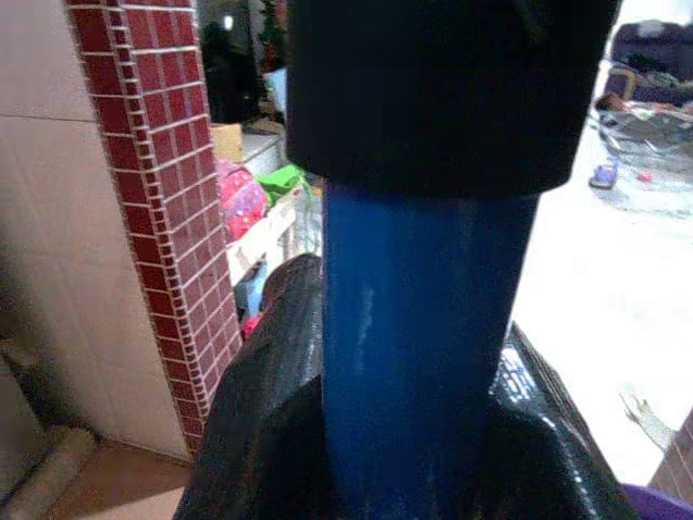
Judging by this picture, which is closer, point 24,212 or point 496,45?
point 496,45

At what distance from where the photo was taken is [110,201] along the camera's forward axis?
0.683m

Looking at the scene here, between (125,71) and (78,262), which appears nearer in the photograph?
(125,71)

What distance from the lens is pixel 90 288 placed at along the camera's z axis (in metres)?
0.801

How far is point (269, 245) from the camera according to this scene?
3.734 feet

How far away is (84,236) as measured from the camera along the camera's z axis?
0.743 metres

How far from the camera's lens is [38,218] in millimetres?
761

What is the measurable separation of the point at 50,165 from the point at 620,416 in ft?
4.187

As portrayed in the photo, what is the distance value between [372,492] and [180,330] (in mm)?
770

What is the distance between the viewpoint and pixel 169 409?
895 mm

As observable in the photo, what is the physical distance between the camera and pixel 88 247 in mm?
751

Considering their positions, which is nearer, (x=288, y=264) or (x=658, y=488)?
(x=288, y=264)

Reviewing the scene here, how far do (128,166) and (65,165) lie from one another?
0.431 feet

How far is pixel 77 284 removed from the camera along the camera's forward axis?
31.81 inches

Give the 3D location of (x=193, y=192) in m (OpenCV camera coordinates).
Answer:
(-0.255, -0.113, 0.734)

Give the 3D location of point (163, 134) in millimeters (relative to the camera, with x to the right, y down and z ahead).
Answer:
(-267, -184, 645)

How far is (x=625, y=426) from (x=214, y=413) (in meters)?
1.226

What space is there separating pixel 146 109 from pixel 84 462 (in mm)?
798

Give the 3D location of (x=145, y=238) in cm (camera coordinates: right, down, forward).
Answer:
(-31.3, -3.3, 68.8)

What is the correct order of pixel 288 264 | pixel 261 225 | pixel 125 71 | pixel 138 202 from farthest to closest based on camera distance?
pixel 261 225 → pixel 138 202 → pixel 125 71 → pixel 288 264

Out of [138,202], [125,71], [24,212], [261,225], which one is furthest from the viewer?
[261,225]

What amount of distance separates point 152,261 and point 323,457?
0.716 m

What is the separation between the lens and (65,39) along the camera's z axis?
0.578 meters
